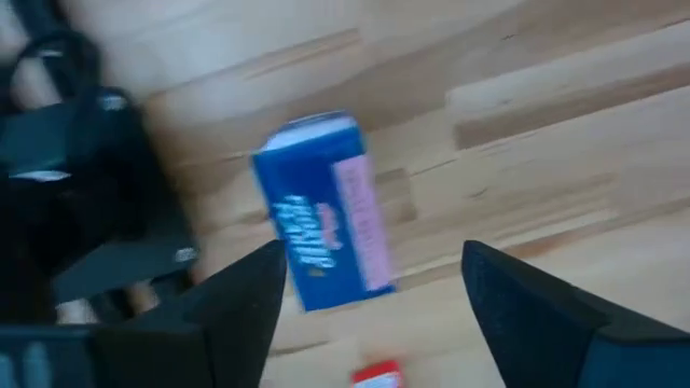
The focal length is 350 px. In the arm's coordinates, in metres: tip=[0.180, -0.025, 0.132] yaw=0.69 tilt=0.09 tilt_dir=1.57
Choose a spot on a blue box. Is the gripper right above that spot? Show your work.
Blue box: at (322, 210)
Spot straight below the gripper: (368, 224)
Error right in the image ≈ -0.018 m
Error up in the image ≈ 0.005 m
Image right, in the arm's axes = (cos(yaw), sin(yaw)) = (cos(0.69), sin(0.69)) = (0.771, 0.637)
Image up, in the arm's axes = (-sin(yaw), cos(yaw)) = (-0.637, 0.771)
Move = error right × image right + error up × image up = -0.018 × (0.771, 0.637) + 0.005 × (-0.637, 0.771) = (-0.017, -0.008) m
Target = tip + move = (0.180, -0.025) + (-0.017, -0.008) = (0.163, -0.033) m
Length of the move = √((-0.017)² + (-0.008)²) = 0.019 m
Lined up (within 0.02 m)? 0.019 < 0.02, so yes
